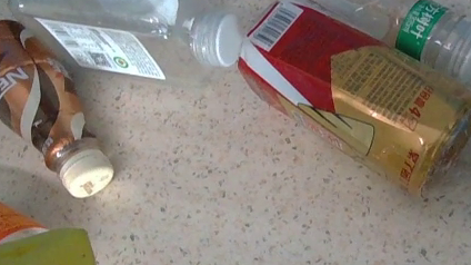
Aligning the TCP with the brown bottle at (28, 88) requires a shift to the left.
The remaining forward travel before the fingers are even with the brown bottle at (28, 88) is 209mm.
